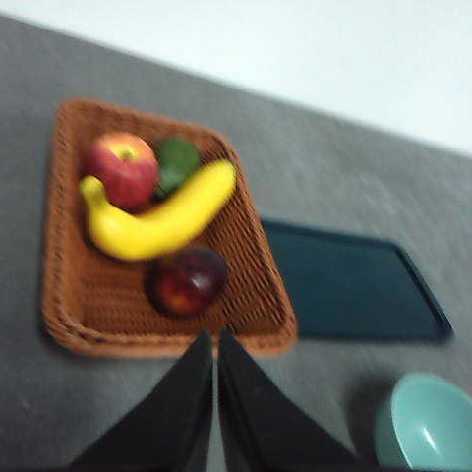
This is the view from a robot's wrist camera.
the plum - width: 6.9 cm
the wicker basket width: 19.4 cm
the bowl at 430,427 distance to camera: 41.8 cm
